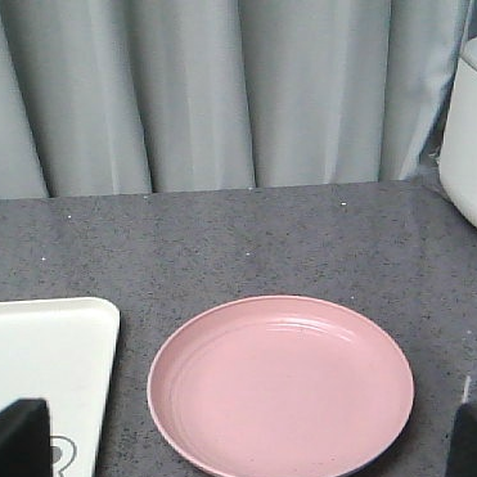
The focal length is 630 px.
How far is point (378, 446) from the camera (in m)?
0.430
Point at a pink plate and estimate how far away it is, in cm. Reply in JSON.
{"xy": [279, 392], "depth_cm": 49.8}
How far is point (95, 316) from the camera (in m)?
0.580
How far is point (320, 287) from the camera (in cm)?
62.1
